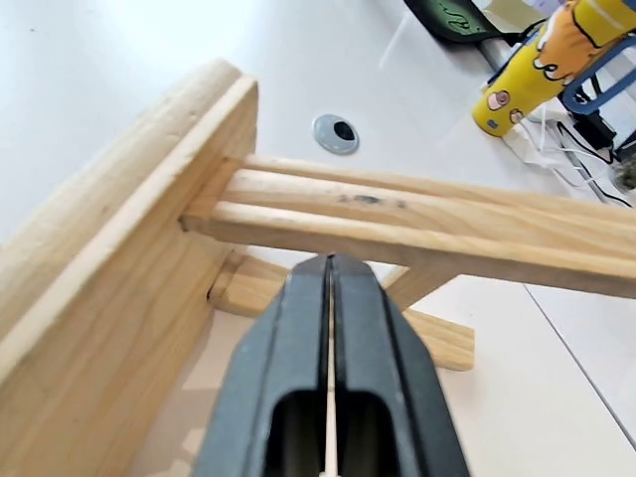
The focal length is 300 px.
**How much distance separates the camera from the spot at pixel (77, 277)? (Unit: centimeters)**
approximately 7.6 cm

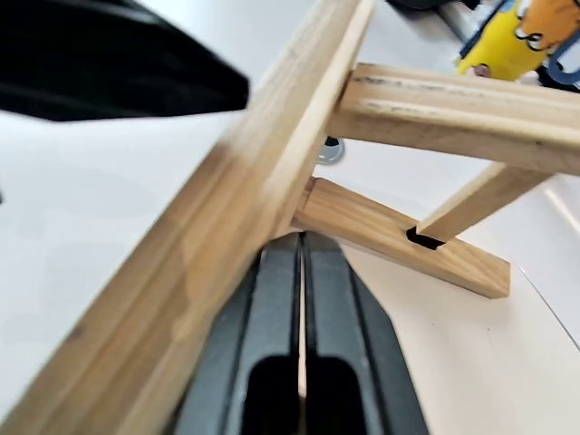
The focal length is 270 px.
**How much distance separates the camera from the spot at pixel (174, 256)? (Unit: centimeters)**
approximately 7.6 cm

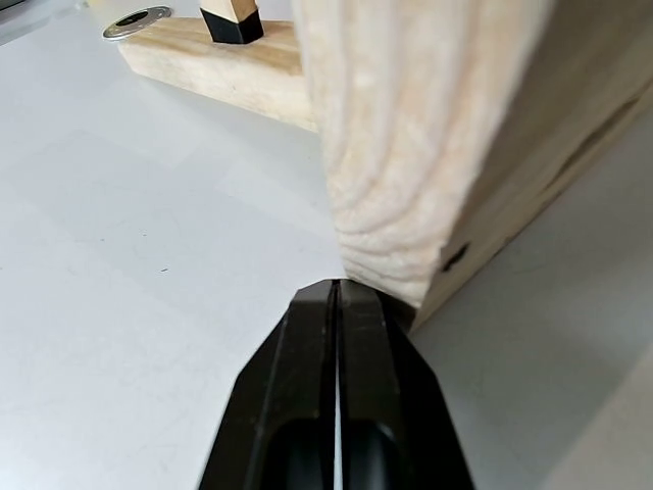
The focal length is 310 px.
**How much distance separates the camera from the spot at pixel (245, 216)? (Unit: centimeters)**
approximately 12.9 cm

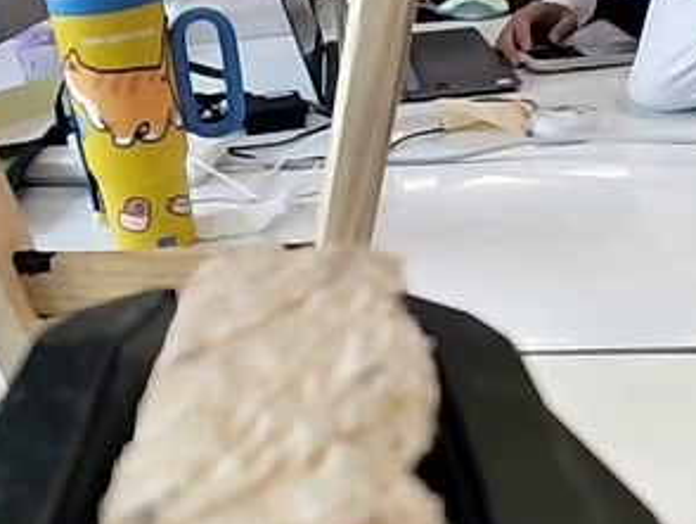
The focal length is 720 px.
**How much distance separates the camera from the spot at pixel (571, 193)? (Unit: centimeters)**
approximately 63.5 cm

